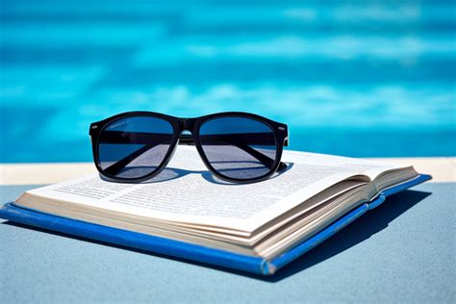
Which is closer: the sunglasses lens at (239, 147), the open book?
The open book
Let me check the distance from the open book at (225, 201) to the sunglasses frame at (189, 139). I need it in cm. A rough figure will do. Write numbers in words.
Fourteen centimetres
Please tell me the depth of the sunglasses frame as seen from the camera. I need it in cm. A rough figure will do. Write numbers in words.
Seventy centimetres
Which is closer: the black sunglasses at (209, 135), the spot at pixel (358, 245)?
The spot at pixel (358, 245)
